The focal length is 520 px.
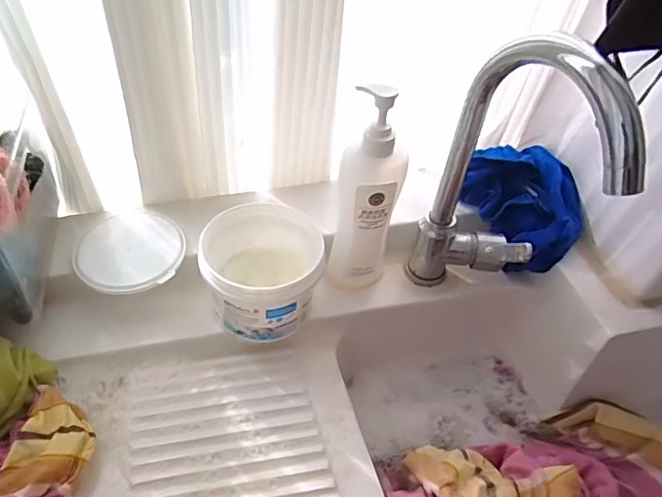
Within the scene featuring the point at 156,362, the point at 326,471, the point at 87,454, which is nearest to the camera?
the point at 87,454

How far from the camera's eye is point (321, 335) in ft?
1.999

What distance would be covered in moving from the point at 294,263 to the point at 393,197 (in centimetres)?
14.4

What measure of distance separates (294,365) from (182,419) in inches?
5.35

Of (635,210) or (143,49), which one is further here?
(635,210)

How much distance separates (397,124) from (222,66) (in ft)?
0.970

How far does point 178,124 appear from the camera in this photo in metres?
0.581

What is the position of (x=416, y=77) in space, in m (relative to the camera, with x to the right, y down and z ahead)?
(0.107, -0.223, 0.717)

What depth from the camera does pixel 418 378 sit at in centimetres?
68.4

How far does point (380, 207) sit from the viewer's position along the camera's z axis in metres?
0.551

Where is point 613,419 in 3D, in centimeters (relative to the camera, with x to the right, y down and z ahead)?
(31.8, 19.8, 64.1)

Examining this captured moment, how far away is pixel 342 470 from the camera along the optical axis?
491 mm

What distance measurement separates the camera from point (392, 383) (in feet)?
2.205

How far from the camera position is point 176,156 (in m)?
0.606

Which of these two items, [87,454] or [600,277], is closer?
[87,454]

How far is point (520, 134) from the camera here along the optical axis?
746 mm

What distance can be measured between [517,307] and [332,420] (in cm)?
30.6

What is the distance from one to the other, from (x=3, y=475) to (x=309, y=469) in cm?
27.2

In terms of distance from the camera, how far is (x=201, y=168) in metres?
0.637

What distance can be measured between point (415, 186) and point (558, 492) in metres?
0.421

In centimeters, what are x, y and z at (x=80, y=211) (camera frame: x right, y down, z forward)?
(-32.2, -4.8, 63.2)

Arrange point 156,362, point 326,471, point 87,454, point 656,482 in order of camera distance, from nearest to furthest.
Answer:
1. point 87,454
2. point 326,471
3. point 156,362
4. point 656,482
